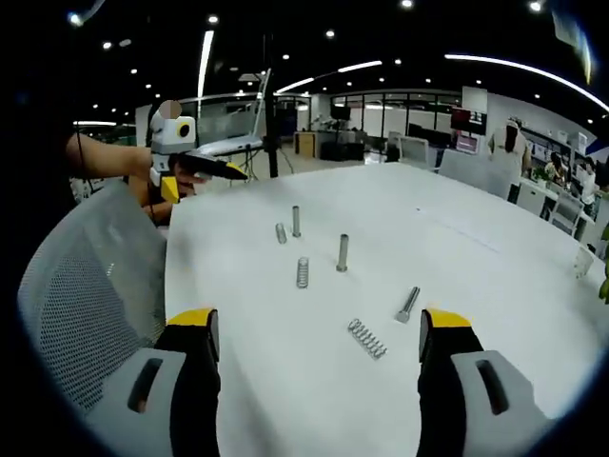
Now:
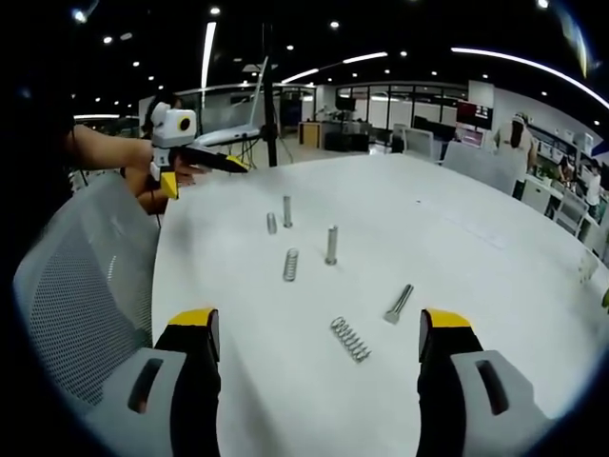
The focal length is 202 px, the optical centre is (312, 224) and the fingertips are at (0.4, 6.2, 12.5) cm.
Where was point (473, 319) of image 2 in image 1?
[474, 317]
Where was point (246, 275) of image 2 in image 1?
[259, 283]
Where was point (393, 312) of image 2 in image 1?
[404, 312]
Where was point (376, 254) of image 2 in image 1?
[382, 260]
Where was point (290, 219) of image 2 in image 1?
[299, 229]
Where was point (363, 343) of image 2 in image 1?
[378, 341]
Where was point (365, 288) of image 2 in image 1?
[375, 291]
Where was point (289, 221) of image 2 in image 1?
[298, 231]
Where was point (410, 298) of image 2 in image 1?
[417, 299]
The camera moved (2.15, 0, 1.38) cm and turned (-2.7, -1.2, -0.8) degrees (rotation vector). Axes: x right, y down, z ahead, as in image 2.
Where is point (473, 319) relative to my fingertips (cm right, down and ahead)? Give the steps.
Match in image 1: (474, 317)
Lens distortion: too large to triangulate
Depth by eye ≈ 17.2 cm
Right of the camera ≈ 20.3 cm
Down from the camera ≈ 12.0 cm
Offset = (right, down, depth) - fingertips = (20.3, 12.0, 17.2) - (0.4, 6.2, 12.5) = (19.9, 5.8, 4.7) cm
Between the fingers? no
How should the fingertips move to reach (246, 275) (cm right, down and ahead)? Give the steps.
Match in image 1: (259, 283)
Lens distortion: too large to triangulate
Depth by eye ≈ 25.6 cm
Right of the camera ≈ -8.9 cm
Down from the camera ≈ 6.9 cm
Offset = (right, down, depth) - fingertips = (-8.9, 6.9, 25.6) - (0.4, 6.2, 12.5) = (-9.3, 0.7, 13.1) cm
Between the fingers? no
